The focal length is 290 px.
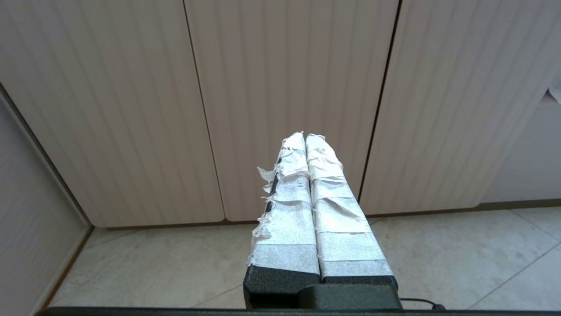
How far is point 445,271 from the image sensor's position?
33.01 inches

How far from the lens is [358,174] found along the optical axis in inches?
33.44

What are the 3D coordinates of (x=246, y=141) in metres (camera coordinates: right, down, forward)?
(-0.090, -0.053, 0.745)

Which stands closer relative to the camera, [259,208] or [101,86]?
[101,86]

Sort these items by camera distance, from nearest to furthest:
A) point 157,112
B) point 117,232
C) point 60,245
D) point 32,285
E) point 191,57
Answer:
point 191,57
point 157,112
point 32,285
point 60,245
point 117,232

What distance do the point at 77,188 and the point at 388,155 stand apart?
89.4 centimetres

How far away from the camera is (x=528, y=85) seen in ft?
2.285

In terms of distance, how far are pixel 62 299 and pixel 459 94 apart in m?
1.192

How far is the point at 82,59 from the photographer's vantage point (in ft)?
1.939

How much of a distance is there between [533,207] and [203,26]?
4.085ft

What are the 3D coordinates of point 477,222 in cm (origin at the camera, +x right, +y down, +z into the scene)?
(68.1, 20.9, 97.9)

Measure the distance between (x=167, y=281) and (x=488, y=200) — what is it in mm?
1080

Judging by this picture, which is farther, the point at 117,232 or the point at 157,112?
the point at 117,232

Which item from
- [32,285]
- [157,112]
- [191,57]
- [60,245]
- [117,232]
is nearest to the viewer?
[191,57]

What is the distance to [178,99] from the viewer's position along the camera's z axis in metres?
0.659

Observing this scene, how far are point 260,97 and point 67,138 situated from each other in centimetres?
49.8

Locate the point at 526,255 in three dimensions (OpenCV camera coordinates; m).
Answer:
(0.764, 0.290, 0.877)

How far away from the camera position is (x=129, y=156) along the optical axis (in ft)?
2.469

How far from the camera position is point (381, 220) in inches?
39.19

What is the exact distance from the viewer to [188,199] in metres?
0.864

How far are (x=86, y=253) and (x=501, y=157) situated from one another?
4.321 feet

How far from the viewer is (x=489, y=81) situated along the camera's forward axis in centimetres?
68.2
